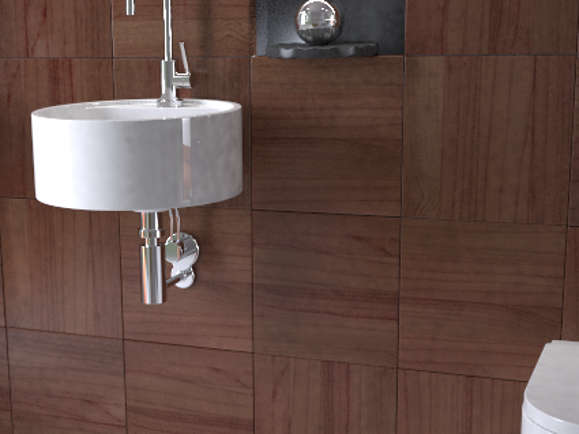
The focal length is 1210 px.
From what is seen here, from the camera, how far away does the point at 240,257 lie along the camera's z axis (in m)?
2.60

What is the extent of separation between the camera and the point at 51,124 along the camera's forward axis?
7.34 feet

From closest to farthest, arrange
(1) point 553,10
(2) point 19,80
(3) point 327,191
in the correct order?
(1) point 553,10 < (3) point 327,191 < (2) point 19,80

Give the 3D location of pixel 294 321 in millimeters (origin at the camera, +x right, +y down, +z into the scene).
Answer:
(11, 223, 2584)

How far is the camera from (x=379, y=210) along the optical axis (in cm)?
248

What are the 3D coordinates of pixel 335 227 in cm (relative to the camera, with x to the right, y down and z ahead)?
(9, 2, 252)

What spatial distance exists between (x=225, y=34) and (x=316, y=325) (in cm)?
64

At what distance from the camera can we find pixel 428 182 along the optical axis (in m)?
2.44

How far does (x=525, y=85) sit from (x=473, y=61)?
11 centimetres

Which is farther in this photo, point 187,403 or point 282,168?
point 187,403

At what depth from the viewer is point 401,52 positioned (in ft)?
8.29

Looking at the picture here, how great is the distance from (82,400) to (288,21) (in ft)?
3.25

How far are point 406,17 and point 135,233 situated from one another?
751 millimetres

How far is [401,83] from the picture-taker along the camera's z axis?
2420 millimetres

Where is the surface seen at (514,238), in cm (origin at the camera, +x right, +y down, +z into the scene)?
(43, 4, 240)

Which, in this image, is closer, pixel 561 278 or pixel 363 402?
pixel 561 278

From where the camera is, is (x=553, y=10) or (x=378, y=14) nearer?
(x=553, y=10)

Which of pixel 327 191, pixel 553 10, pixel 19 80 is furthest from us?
pixel 19 80

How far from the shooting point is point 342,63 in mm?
2450

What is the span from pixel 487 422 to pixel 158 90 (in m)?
0.97

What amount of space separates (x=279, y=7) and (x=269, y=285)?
59cm

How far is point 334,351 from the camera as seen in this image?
101 inches

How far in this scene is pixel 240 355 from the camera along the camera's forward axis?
2.64m
